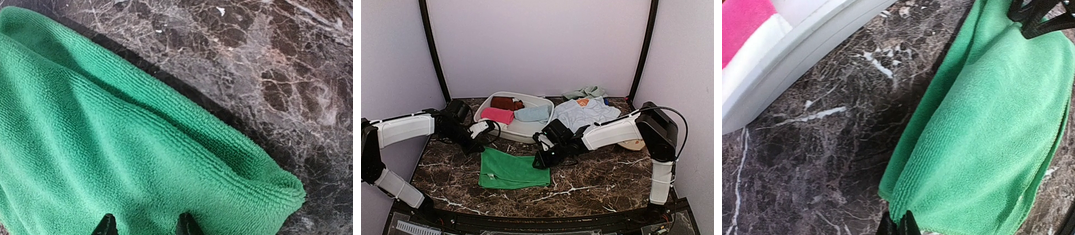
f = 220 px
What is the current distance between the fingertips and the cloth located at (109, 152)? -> 0.039 meters
